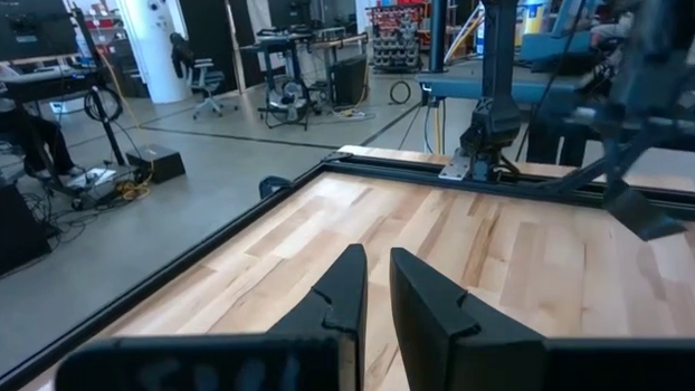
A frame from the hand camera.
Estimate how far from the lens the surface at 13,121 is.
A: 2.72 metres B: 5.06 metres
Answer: A: 2.72 metres
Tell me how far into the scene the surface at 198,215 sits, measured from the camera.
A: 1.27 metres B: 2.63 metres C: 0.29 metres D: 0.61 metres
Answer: B: 2.63 metres
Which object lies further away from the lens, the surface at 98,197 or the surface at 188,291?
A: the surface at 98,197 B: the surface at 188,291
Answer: A: the surface at 98,197
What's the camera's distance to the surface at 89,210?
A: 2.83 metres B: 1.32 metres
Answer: A: 2.83 metres
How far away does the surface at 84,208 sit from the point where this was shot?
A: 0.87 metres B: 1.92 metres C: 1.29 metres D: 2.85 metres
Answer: D: 2.85 metres
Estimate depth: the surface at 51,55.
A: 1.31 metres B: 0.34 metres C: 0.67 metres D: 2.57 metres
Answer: D: 2.57 metres
